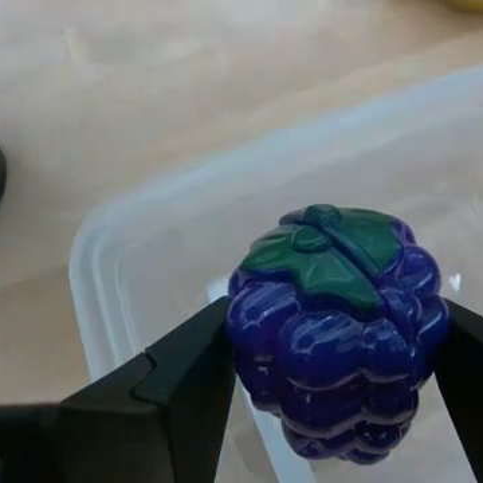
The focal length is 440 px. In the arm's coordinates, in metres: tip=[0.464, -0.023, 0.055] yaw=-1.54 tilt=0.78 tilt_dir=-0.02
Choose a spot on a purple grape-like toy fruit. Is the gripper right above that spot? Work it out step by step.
Purple grape-like toy fruit: pixel (340, 313)
Spot straight below the gripper: (340, 320)
Gap right in the picture ≈ -0.004 m
Gap up in the picture ≈ -0.008 m
Picture right, in the arm's axes = (cos(yaw), sin(yaw)) = (cos(-1.54), sin(-1.54)) = (0.031, -1.000)
Picture up, in the arm's axes = (-sin(yaw), cos(yaw)) = (1.000, 0.031)
Move = gap right · picture right + gap up · picture up = -0.004 · (0.031, -1.000) + (-0.008) · (1.000, 0.031) = (-0.008, 0.004) m
Goal = tip + move = (0.464, -0.023) + (-0.008, 0.004) = (0.456, -0.019) m
Length of the move = √((-0.008)² + 0.004²) = 0.009 m
Lined up (within 0.02 m)? 0.009 < 0.02, so yes
